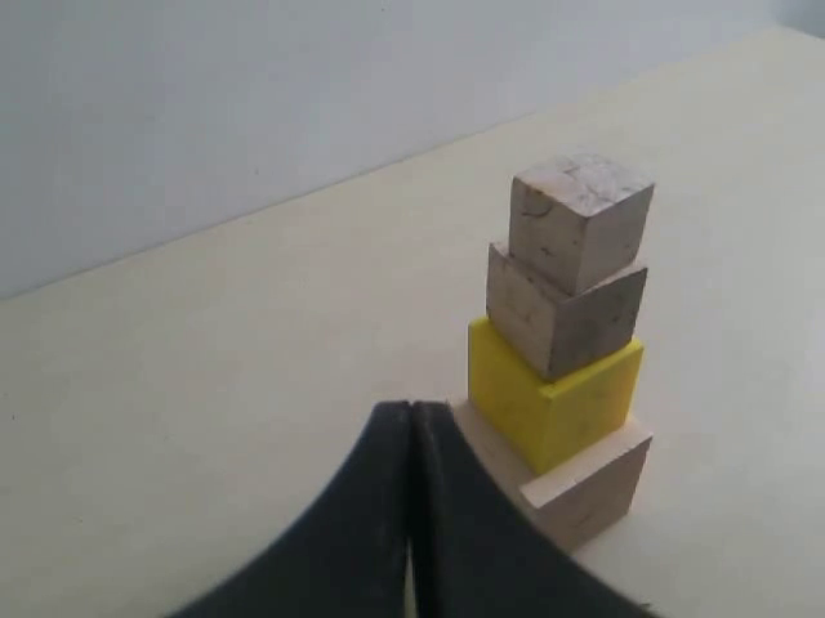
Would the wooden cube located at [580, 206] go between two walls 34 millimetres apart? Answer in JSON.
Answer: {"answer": false}
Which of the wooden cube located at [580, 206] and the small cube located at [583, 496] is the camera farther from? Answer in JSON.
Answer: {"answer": "small cube"}
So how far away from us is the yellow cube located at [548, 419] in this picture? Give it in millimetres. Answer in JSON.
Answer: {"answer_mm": 295}
